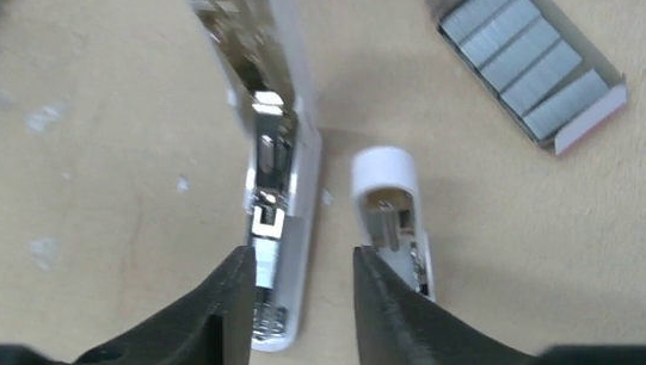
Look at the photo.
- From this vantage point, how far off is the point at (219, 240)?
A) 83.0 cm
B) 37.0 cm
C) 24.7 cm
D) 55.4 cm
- C
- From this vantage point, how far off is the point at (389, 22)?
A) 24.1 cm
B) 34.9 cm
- A
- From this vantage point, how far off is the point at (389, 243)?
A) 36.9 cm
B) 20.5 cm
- B
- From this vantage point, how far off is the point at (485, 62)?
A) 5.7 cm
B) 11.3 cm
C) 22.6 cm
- C
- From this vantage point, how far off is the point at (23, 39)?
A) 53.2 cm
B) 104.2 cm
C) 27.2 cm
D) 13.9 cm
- C
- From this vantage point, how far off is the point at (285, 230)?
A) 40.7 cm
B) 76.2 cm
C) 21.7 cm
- C
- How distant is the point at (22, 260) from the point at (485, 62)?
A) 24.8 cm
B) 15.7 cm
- A
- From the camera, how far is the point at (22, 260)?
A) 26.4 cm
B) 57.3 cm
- A
